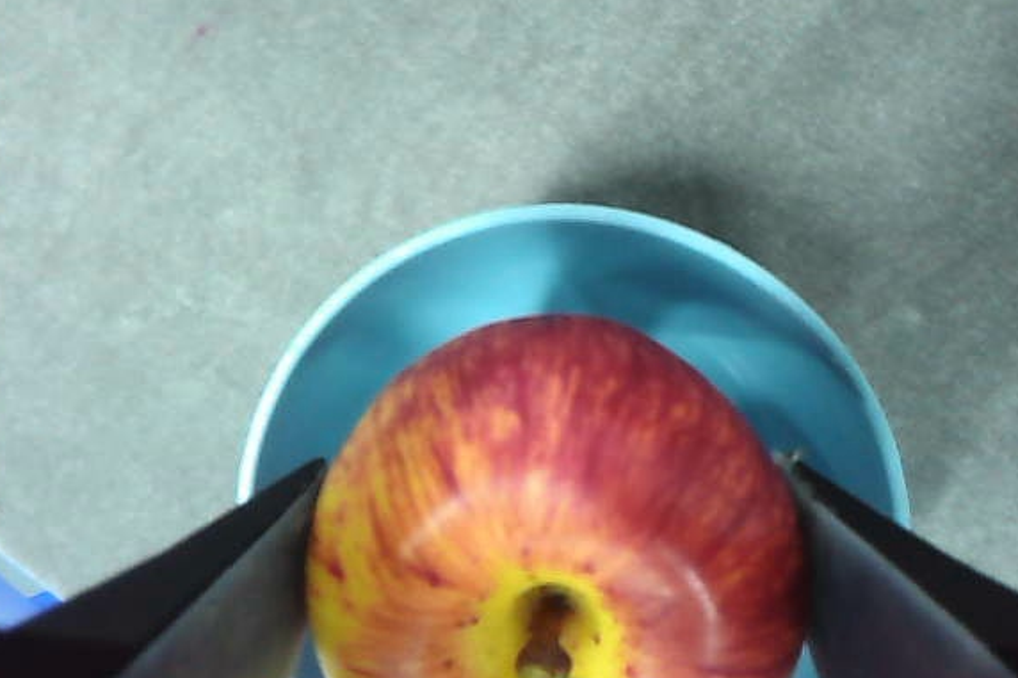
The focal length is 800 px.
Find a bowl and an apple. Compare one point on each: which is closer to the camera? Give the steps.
Bowl: at (646, 273), depth ~ 16.6 cm
Apple: at (552, 509), depth ~ 9.6 cm
Comparison: 9.6 < 16.6
Closer to the camera: apple
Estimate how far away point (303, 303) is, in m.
0.20
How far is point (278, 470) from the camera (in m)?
0.15
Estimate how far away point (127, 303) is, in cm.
21.0
